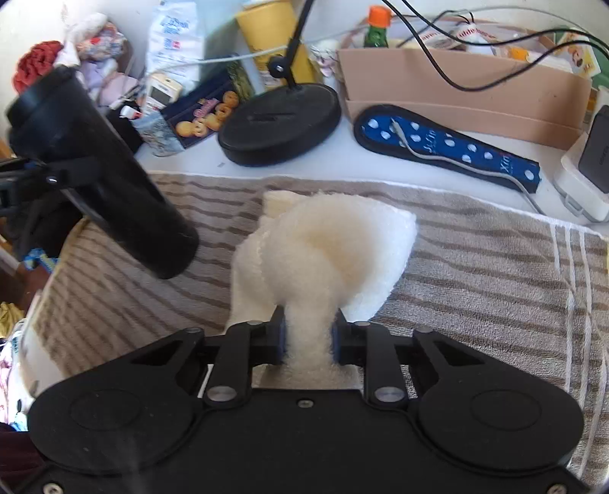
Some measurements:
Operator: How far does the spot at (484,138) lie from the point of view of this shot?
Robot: 0.240 m
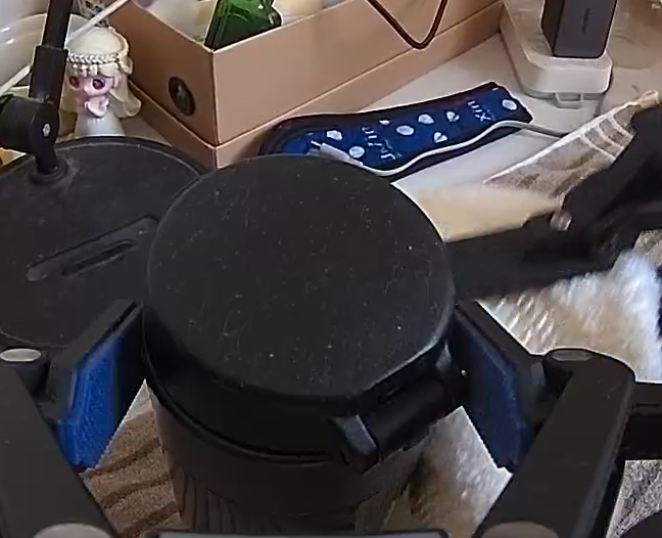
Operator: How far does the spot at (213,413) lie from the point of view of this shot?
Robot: 0.120 m
